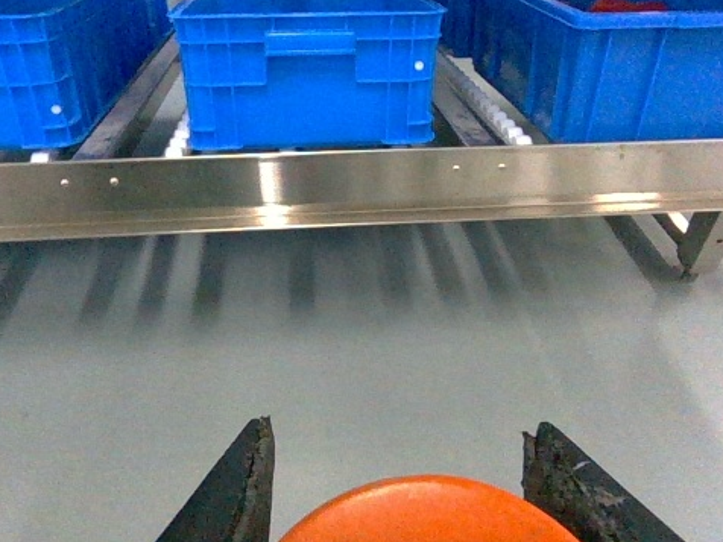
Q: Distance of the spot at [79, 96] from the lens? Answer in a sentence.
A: The camera sees the spot at [79, 96] at a depth of 809 mm.
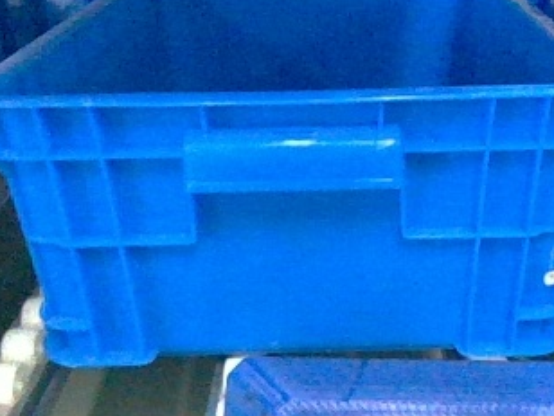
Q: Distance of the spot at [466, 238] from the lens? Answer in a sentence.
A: The camera sees the spot at [466, 238] at a depth of 379 mm.
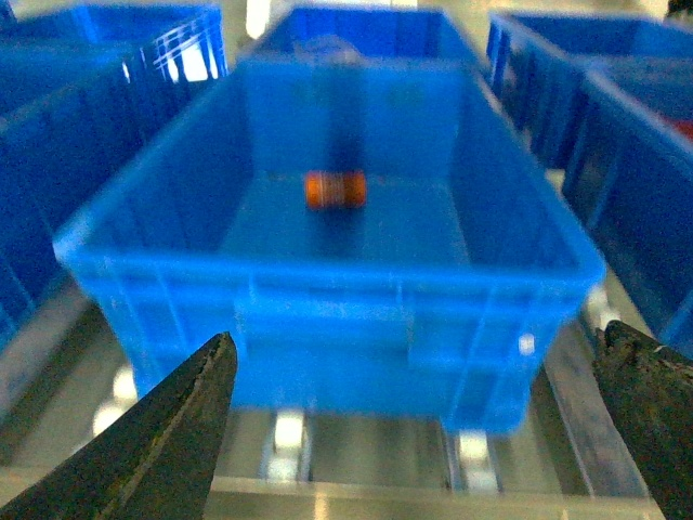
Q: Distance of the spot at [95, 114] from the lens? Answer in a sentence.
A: The camera sees the spot at [95, 114] at a depth of 527 mm.
